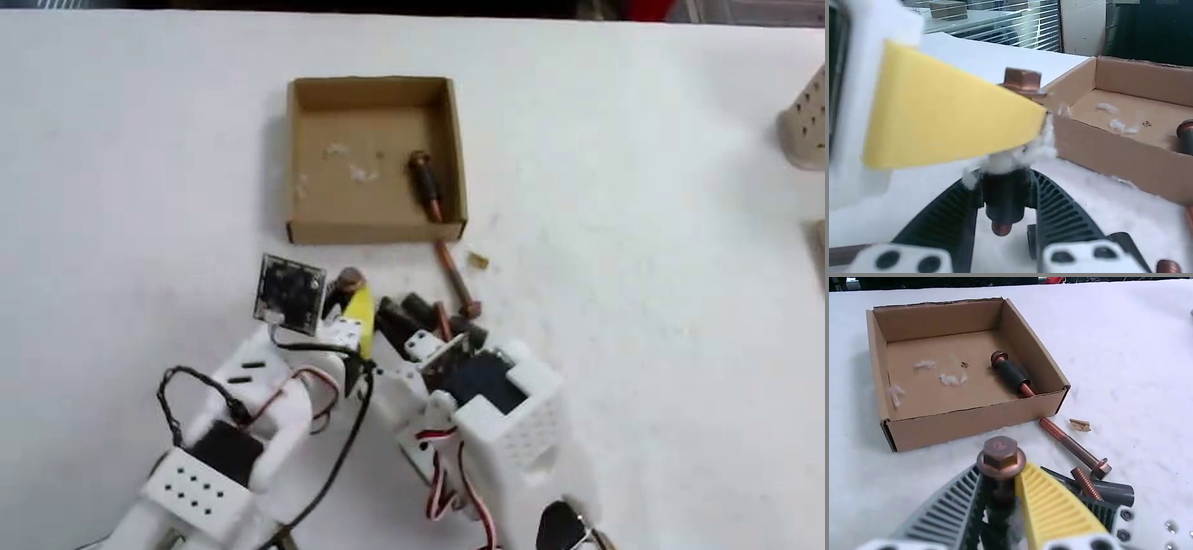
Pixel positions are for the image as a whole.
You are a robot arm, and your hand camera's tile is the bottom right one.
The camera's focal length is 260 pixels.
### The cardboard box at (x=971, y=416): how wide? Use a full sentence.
The breadth of the cardboard box at (x=971, y=416) is about 15.9 cm.

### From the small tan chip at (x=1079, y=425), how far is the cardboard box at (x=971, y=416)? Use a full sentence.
The distance from the small tan chip at (x=1079, y=425) to the cardboard box at (x=971, y=416) is 10.6 cm.

